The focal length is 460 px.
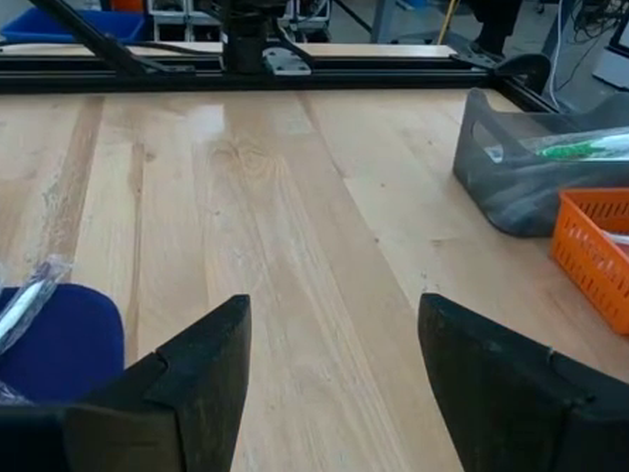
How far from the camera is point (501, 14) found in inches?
109.03

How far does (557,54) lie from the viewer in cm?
278.2

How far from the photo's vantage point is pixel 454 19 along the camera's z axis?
337.3 centimetres

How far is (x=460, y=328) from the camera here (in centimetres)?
8.6

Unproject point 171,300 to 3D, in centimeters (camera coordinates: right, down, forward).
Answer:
(-9.8, 4.4, 30.8)

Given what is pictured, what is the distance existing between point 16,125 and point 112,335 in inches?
12.39

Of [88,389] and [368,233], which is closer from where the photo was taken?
[88,389]

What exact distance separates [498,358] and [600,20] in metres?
4.04

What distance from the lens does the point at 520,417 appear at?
0.07 metres

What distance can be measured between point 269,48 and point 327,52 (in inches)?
5.47

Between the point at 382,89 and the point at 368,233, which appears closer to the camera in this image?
the point at 368,233

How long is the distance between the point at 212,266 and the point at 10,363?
14.0 centimetres

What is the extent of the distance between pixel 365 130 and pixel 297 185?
14.7 cm

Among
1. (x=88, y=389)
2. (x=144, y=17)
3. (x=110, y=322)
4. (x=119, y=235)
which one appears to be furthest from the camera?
(x=144, y=17)

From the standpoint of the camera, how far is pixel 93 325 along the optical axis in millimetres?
281

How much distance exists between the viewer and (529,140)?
1.484 feet

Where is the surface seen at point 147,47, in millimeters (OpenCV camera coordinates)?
(-248, -281, 663)

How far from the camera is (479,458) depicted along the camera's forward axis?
0.08m

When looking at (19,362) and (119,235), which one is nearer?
(19,362)

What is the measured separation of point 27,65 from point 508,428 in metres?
0.65

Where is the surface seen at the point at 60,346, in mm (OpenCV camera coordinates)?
(-153, 67, 266)

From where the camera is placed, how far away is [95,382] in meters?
0.25

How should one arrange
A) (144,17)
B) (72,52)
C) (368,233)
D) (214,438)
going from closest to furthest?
1. (214,438)
2. (368,233)
3. (72,52)
4. (144,17)
